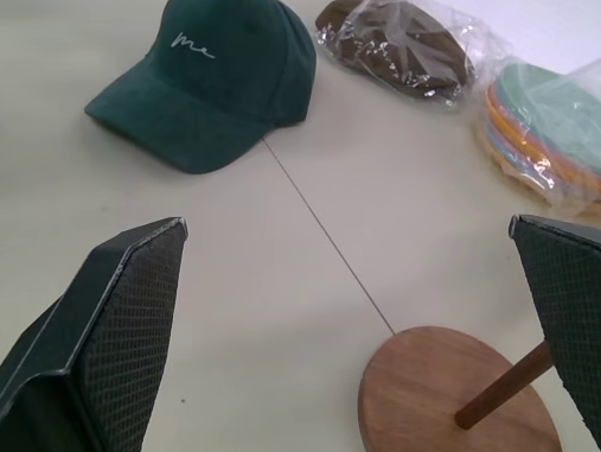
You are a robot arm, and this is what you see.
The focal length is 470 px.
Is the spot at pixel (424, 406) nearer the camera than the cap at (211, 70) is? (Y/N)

Y

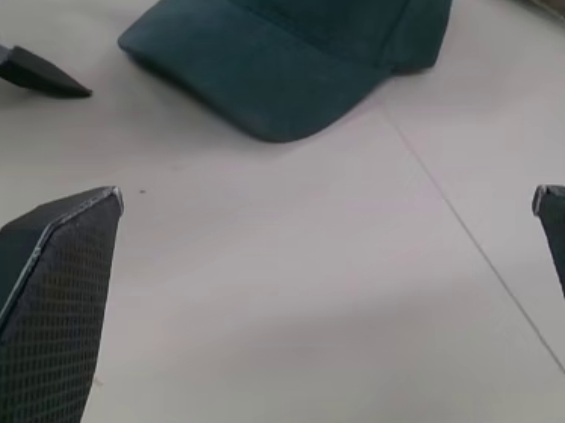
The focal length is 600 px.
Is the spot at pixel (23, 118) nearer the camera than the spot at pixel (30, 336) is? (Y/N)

N

